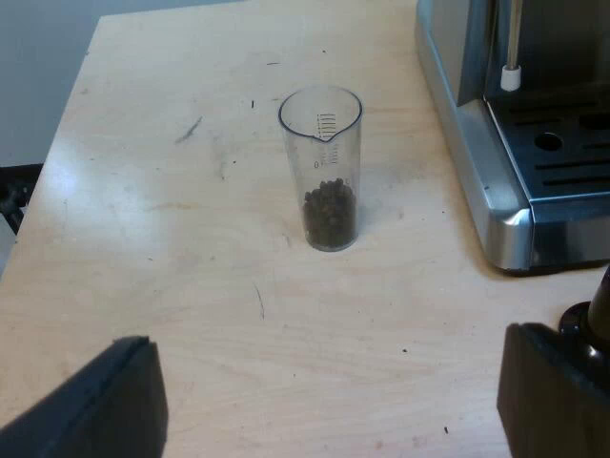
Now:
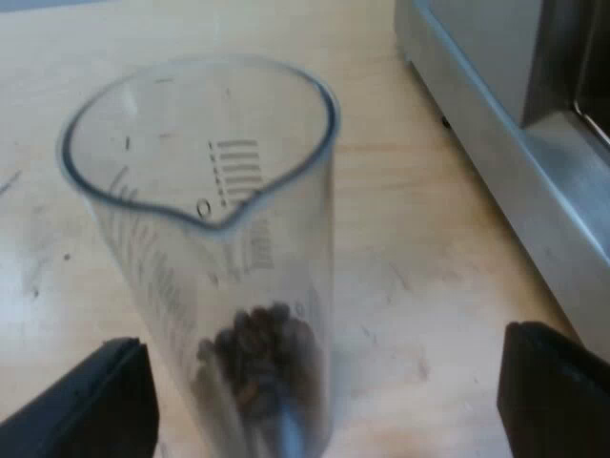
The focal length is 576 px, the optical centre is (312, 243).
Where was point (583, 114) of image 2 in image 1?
[486, 101]
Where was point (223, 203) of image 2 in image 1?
[320, 136]
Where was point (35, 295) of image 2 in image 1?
[222, 178]
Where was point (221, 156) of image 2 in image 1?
[322, 119]
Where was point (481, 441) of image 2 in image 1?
[420, 241]
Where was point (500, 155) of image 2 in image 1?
[449, 118]
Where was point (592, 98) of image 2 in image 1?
[489, 93]
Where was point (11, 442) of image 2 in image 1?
on the gripper
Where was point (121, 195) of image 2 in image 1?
[291, 131]
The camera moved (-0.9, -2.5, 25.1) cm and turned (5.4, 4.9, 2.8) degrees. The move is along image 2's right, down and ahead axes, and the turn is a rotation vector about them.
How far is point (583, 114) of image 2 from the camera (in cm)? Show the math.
Same point in image 1: (486, 101)
Lens distortion: small
With the camera's turn undone = (486, 101) rotated by (-5.4, -4.9, -2.8) degrees = (425, 153)
Disparity in x = 425 - 583 = -158 px
Pixels from centre = 425 - 312 = 113 px
Depth = (focal length * move right - pixels from centre * move ahead) / disparity = (576 * (-0.9) - 113 * 25.1) / (-158) = (-518.4 - 2836.3) / (-158) = -3354.7 / (-158) = 21.2 cm
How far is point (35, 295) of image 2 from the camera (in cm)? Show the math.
Same point in image 1: (222, 178)
Lens distortion: small
With the camera's turn undone = (222, 178) rotated by (-5.4, -4.9, -2.8) degrees = (170, 238)
Disparity in x = 170 - 35 = 135 px
Pixels from centre = 170 - 312 = -142 px
Depth = (focal length * move right - pixels from centre * move ahead) / disparity = (576 * (-0.9) - (-142) * 25.1) / 135 = (-518.4 - (-3564.2)) / 135 = 3045.8 / 135 = 22.6 cm
